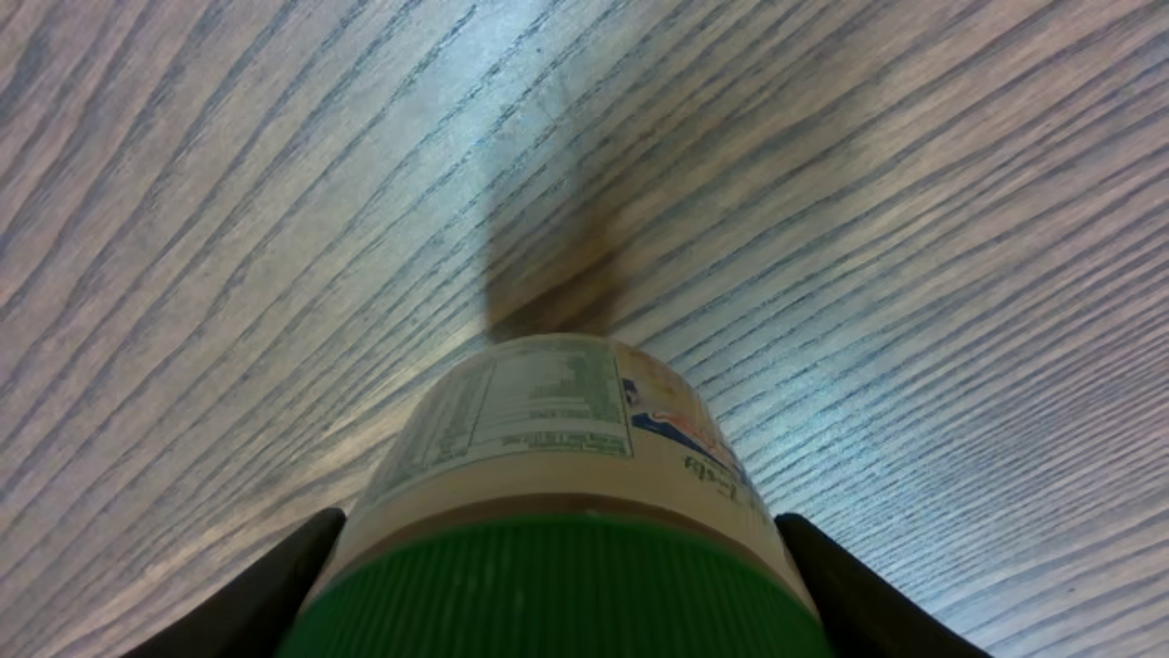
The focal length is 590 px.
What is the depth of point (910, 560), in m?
0.186
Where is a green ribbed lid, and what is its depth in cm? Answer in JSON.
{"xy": [530, 585], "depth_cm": 5.7}
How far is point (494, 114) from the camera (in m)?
0.143
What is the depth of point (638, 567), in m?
0.061
